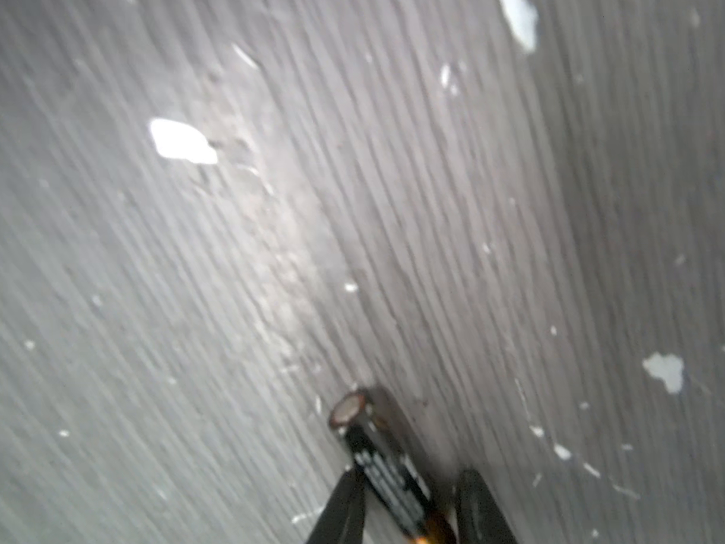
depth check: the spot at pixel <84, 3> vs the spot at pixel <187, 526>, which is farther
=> the spot at pixel <187, 526>
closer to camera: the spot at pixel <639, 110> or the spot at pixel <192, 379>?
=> the spot at pixel <639, 110>
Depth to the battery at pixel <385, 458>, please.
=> 3.4 in
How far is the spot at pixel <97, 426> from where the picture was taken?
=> 4.0 in
